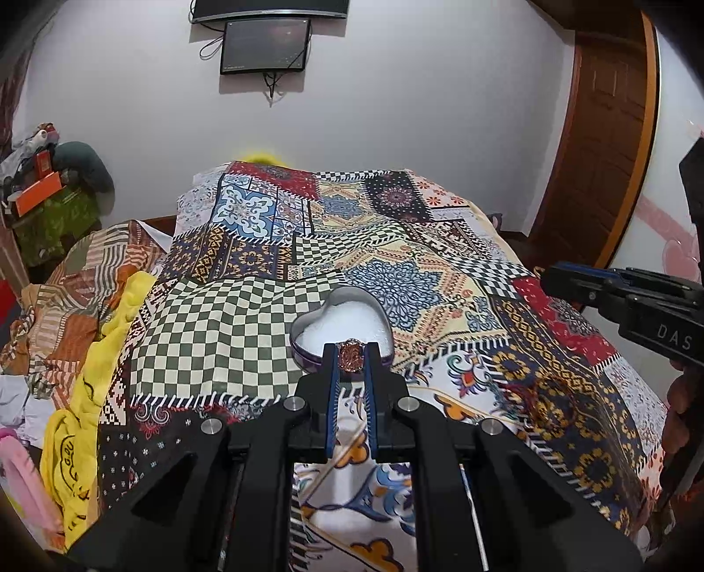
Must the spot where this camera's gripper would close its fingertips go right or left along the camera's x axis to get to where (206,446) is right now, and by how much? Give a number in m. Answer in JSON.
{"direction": "left", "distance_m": 0.040}

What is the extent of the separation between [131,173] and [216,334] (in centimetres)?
144.0

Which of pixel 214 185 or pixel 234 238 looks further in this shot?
pixel 214 185

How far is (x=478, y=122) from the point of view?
1343 mm

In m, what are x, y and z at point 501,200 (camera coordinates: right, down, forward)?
(1.139, -0.637, 1.782)

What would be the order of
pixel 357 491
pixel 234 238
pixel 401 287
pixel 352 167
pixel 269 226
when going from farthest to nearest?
pixel 352 167 → pixel 269 226 → pixel 234 238 → pixel 401 287 → pixel 357 491

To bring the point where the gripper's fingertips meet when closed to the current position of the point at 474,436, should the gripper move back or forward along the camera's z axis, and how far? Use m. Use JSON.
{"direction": "back", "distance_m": 0.066}

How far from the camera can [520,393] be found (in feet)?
0.637

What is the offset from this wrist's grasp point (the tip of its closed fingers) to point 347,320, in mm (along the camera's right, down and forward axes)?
(-5, 3, 144)

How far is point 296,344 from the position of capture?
241 millimetres

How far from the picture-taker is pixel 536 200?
180.2 centimetres

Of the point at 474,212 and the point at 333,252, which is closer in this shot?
the point at 333,252

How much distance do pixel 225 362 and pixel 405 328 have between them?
19.4 centimetres

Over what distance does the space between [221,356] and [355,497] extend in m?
0.179

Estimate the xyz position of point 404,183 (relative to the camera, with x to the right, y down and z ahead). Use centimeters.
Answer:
(15.4, -29.8, 75.8)

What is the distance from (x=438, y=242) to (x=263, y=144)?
3.637 feet

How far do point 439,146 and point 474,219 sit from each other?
100.1 cm

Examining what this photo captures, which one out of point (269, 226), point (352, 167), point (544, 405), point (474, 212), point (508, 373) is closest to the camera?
point (544, 405)

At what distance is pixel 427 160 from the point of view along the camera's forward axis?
4.788 feet

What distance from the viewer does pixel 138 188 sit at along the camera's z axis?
1.070 m

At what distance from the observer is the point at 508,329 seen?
0.925ft

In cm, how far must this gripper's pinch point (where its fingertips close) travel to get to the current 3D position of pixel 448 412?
11.5

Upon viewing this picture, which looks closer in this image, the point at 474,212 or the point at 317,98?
the point at 474,212

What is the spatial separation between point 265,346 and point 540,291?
414 mm

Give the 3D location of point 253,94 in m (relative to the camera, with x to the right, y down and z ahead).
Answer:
(-0.477, -0.907, 1.001)

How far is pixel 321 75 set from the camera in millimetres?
1026

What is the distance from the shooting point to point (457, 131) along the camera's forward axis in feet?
4.483
